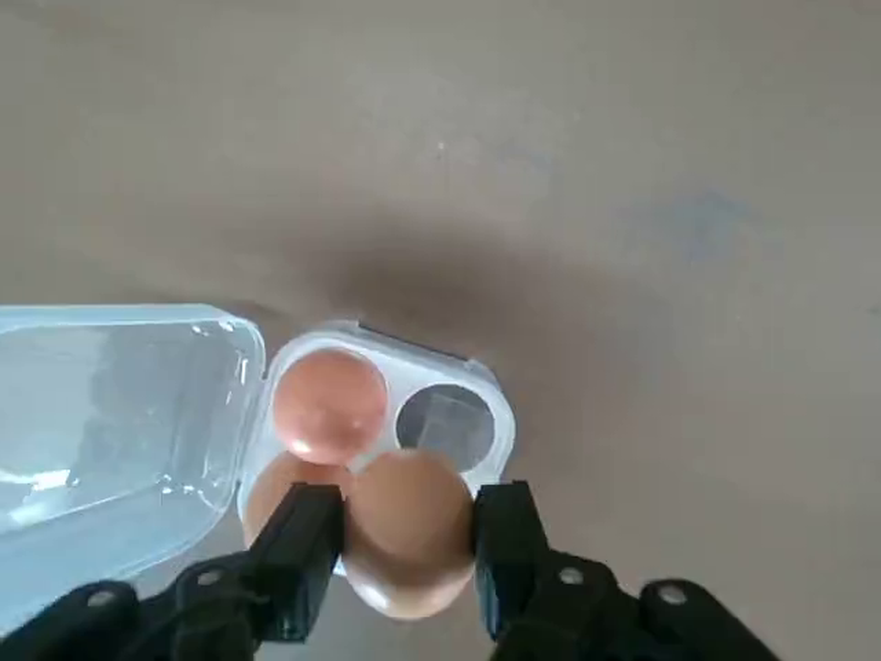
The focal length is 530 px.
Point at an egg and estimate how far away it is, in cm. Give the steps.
Position in the image: (408, 558)
Edges: (408, 450), (408, 618)
Apparent size = 618 - 450 = 168 px
True size ≈ 3.9 cm
Depth = focal length × true size / apparent size = 530 × 3.9 / 168 = 12.3 cm
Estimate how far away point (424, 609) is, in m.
0.12
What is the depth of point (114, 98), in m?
0.22
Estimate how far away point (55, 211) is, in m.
0.23
